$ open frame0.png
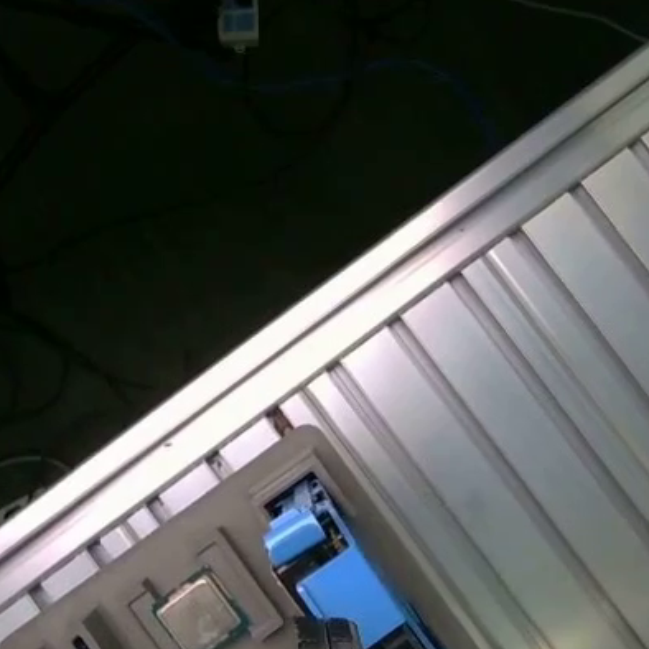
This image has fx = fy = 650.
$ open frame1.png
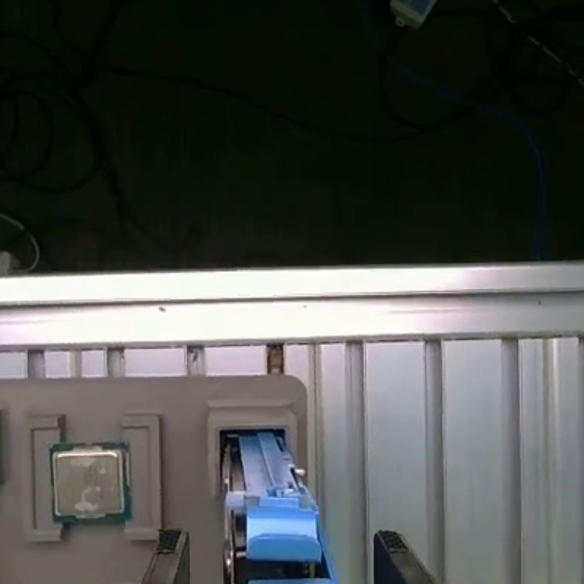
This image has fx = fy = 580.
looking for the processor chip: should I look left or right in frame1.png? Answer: left
